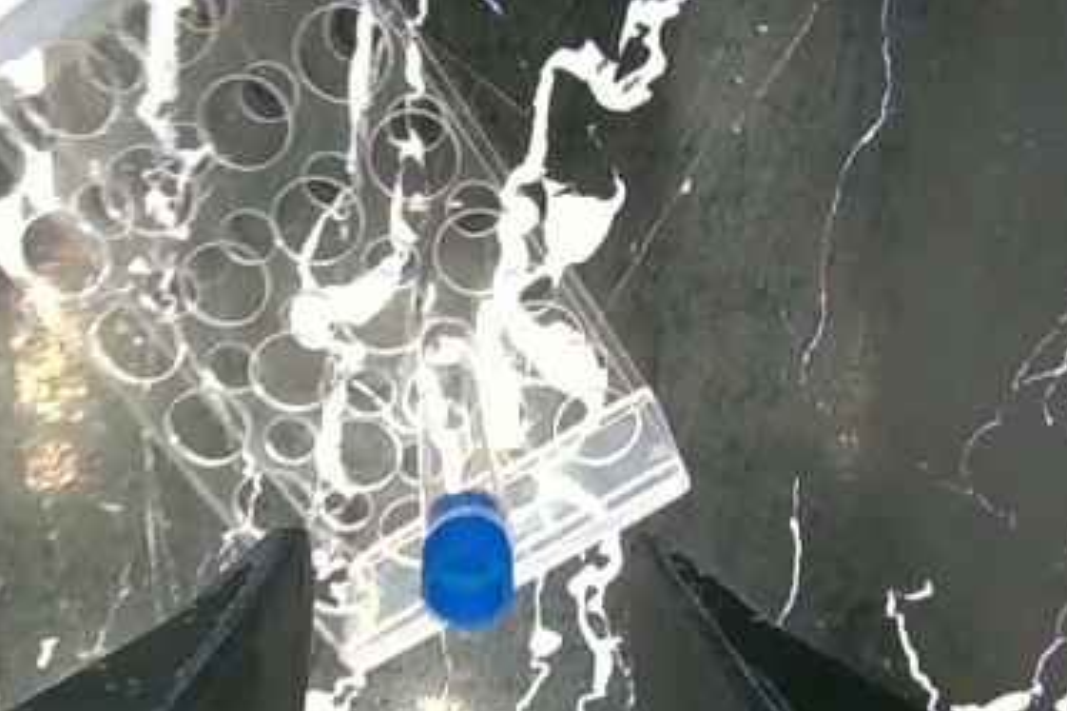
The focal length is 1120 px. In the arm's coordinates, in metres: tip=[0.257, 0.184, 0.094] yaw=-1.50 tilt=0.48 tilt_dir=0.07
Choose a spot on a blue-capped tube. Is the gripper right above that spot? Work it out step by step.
Blue-capped tube: at (466, 552)
Where the gripper would land: (468, 560)
Error right in the image ≈ 0.000 m
Error up in the image ≈ 0.002 m
Image right, in the arm's axes = (cos(yaw), sin(yaw)) = (cos(-1.50), sin(-1.50)) = (0.071, -0.997)
Image up, in the arm's axes = (-sin(yaw), cos(yaw)) = (0.997, 0.071)
Move = error right × image right + error up × image up = 0.000 × (0.071, -0.997) + 0.002 × (0.997, 0.071) = (0.002, 0.000) m
Target = tip + move = (0.257, 0.184) + (0.002, 0.000) = (0.259, 0.184) m
Length of the move = √(0.002² + 0.000²) = 0.002 m
Lined up (within 0.02 m)? 0.002 < 0.02, so yes
